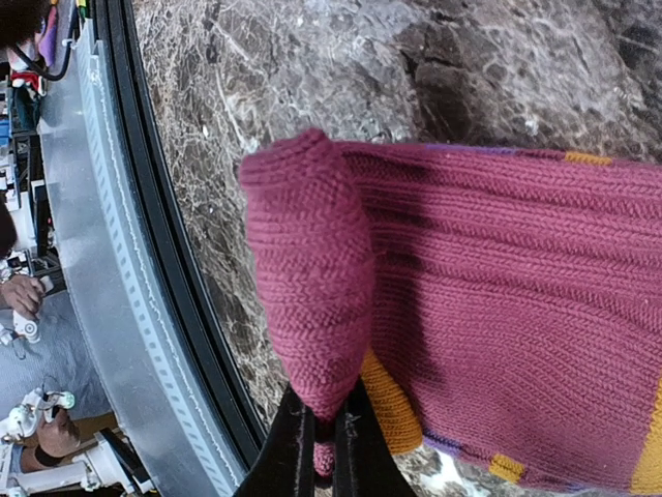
Of the two, the spot at (238, 243) and the spot at (87, 249), which one is farther back?
a. the spot at (87, 249) b. the spot at (238, 243)
Answer: a. the spot at (87, 249)
Does the spot at (462, 435) appear closer to the camera than the spot at (99, 32) in this picture?
a. Yes b. No
Answer: a. Yes
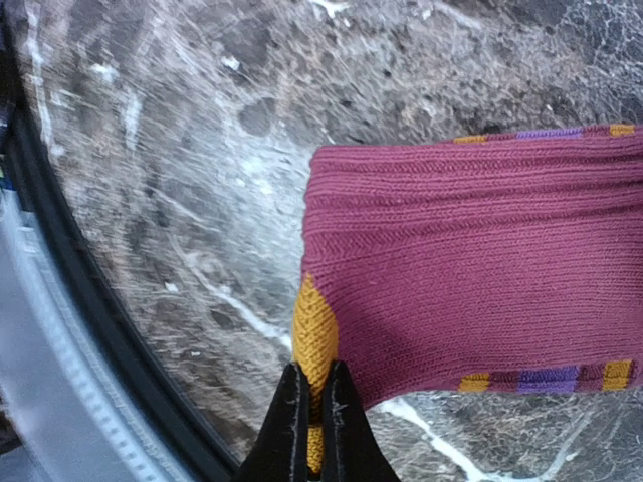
Of the two, the spot at (307, 339) and the spot at (292, 104), which one is farther back?
a. the spot at (307, 339) b. the spot at (292, 104)
Answer: b. the spot at (292, 104)
Does the spot at (342, 93) appear closer to the camera than the spot at (171, 95) in this picture?
a. Yes b. No
Answer: a. Yes
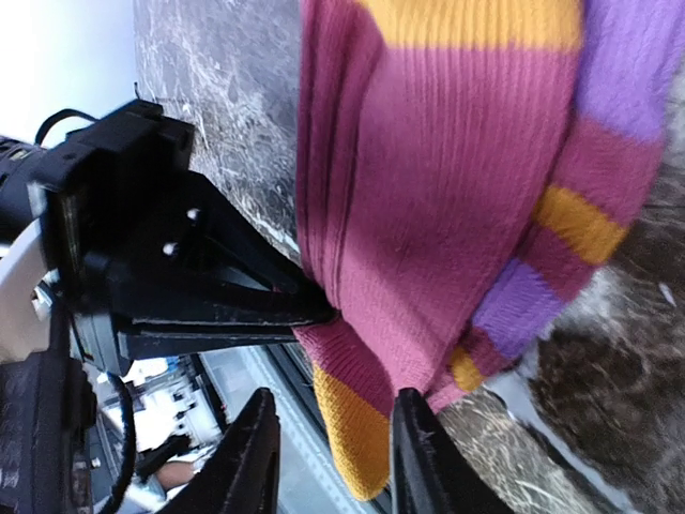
Of the two, the spot at (583, 475) and the spot at (255, 140), which one is farther back?
a. the spot at (583, 475) b. the spot at (255, 140)
Answer: b. the spot at (255, 140)
Does the spot at (208, 144) appear closer to the camera than the spot at (454, 307) in this picture?
a. No b. Yes
Answer: a. No
